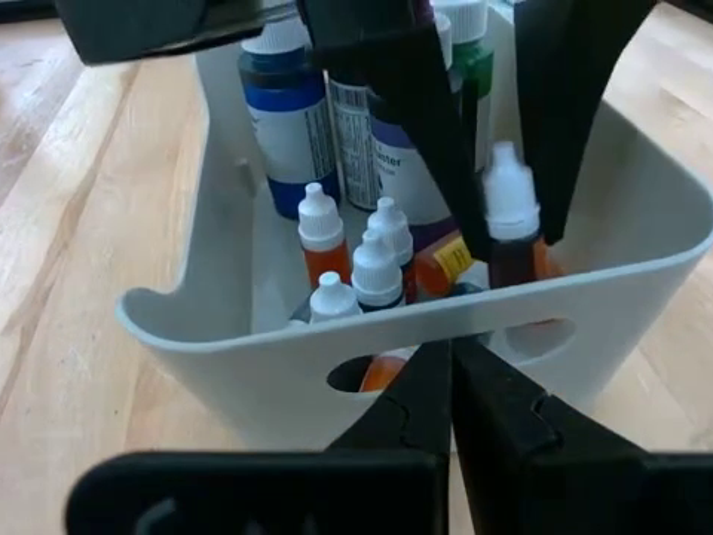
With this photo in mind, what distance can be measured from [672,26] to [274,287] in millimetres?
432

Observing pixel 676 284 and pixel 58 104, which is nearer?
pixel 676 284

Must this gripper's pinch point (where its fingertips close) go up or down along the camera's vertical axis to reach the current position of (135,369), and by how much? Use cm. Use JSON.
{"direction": "down", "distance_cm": 2.1}

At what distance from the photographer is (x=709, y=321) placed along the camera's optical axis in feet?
0.584

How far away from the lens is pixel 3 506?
0.535ft

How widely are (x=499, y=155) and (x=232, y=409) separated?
0.308 feet

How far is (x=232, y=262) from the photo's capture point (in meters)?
0.195

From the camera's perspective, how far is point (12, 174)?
1.054 ft

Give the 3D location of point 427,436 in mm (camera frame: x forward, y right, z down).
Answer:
(62, 9, 22)

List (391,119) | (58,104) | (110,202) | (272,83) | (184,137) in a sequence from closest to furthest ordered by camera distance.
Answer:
(391,119)
(272,83)
(110,202)
(184,137)
(58,104)

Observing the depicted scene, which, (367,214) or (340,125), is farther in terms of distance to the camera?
(367,214)

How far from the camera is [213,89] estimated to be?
0.221 metres

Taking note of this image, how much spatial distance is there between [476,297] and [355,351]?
2.7 centimetres

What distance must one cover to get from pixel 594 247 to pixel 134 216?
0.234 meters

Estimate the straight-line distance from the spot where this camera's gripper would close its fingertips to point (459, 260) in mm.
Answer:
86

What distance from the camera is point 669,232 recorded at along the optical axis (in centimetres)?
12.1

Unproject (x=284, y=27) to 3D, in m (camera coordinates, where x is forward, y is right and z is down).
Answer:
(0.185, -0.027, -0.091)

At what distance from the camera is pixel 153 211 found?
276 millimetres

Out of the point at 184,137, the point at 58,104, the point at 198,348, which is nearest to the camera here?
the point at 198,348

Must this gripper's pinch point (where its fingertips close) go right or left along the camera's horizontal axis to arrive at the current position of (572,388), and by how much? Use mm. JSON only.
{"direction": "right", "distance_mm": 43}

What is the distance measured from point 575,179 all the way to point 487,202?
25 millimetres

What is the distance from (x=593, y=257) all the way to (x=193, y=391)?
0.423ft

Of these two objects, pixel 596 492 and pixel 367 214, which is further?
pixel 367 214

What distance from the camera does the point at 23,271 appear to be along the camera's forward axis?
0.249m

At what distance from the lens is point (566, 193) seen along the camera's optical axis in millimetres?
132

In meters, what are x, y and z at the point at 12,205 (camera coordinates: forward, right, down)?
(0.294, -0.196, -0.035)

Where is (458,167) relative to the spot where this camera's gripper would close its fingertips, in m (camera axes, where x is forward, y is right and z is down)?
(0.019, 0.006, -0.046)
